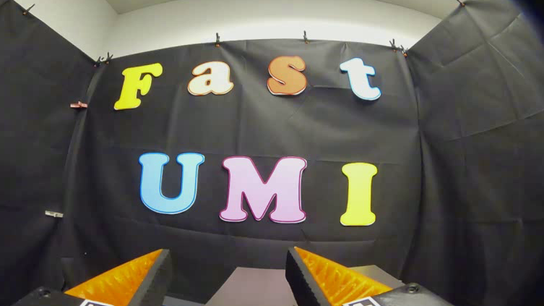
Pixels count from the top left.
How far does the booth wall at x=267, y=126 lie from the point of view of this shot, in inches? around 40.7 inches
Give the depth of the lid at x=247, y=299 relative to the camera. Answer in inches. around 13.5 inches
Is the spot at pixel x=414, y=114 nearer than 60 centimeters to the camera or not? no
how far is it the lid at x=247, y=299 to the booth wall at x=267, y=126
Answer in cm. around 81.3 centimeters
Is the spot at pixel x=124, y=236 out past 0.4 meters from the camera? yes
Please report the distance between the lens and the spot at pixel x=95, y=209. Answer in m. around 0.885 meters
